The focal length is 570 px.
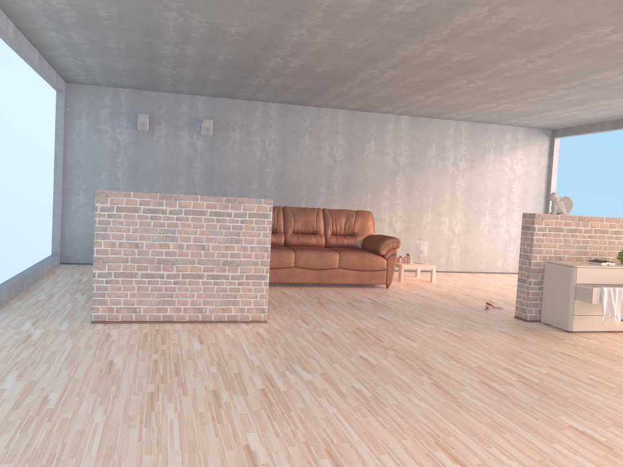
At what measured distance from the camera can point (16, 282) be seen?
5438 mm

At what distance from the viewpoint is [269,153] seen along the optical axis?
8448mm

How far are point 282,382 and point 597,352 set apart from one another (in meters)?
2.69

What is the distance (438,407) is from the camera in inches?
120

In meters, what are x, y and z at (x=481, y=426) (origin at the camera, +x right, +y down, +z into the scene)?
(0.84, 0.96, 2.81)

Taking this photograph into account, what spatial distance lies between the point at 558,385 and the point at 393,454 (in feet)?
5.34

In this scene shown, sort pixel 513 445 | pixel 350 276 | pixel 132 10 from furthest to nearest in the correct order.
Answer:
pixel 350 276, pixel 132 10, pixel 513 445

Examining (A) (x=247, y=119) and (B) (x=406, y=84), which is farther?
(A) (x=247, y=119)

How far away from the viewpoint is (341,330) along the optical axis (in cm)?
475

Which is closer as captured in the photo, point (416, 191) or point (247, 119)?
point (247, 119)

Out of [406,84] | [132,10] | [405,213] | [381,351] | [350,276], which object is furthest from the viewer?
[405,213]

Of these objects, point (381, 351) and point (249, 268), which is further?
point (249, 268)

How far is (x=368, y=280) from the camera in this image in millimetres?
7124

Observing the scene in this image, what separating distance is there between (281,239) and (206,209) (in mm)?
2794

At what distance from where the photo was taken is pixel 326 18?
172 inches

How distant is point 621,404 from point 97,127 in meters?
7.00

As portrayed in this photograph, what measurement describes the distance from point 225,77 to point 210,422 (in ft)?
16.2

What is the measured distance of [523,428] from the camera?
2.82m

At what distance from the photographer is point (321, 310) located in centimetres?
555

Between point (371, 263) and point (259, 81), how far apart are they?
8.61ft

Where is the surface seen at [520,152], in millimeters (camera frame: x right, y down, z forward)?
(3493, -1363, 9523)

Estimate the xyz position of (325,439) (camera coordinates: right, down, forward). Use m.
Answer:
(0.06, 0.93, 2.57)

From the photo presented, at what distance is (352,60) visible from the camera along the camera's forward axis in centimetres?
562
